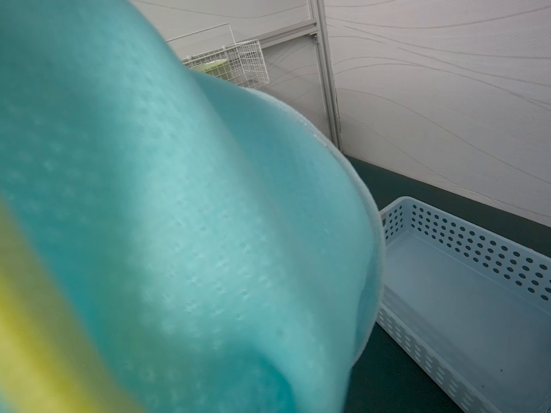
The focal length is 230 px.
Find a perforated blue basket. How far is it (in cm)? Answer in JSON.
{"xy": [491, 279], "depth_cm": 40.2}
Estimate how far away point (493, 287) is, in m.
0.39
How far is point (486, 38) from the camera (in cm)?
42.9
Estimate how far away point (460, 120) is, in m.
0.53
